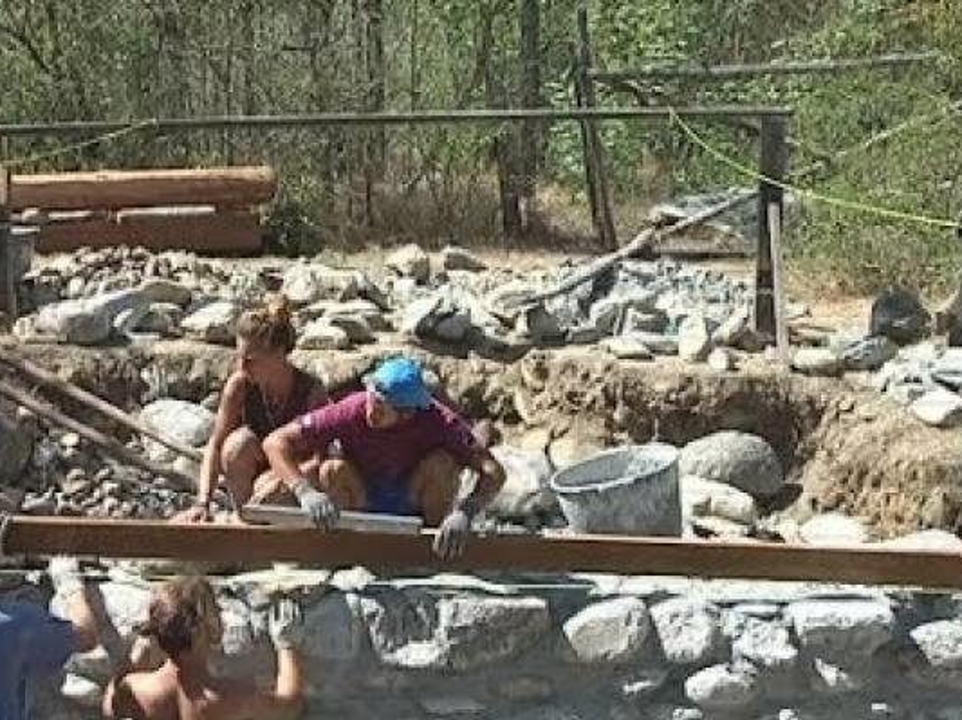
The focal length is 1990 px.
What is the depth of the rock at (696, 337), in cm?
995.3
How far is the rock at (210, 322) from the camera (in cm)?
1025.0
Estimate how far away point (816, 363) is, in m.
9.570
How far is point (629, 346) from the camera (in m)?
9.938
